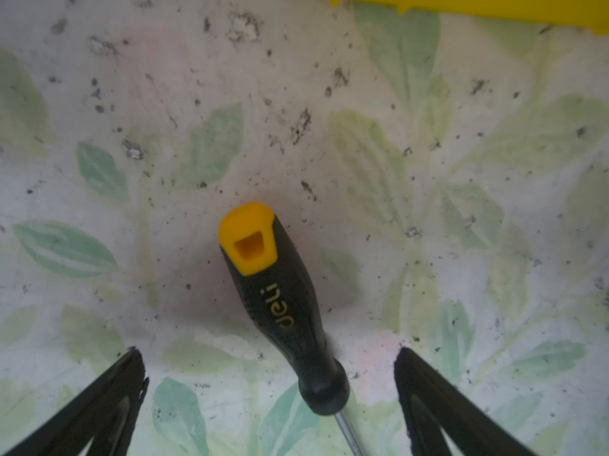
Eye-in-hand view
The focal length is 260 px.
Quick one: depth of the point at [18, 434]? (Unit: cm) 10.1
need distance the point at [502, 401] to the screwdriver at pixel [282, 308]
(Unit: cm) 14.6
what depth is the screwdriver at pixel [282, 308] at
(Unit: cm) 8.6
distance from camera to the point at [246, 123]? (Unit: cm) 9.3
What's the distance from my viewpoint to the point at [306, 376]? (Unit: cm) 10.3
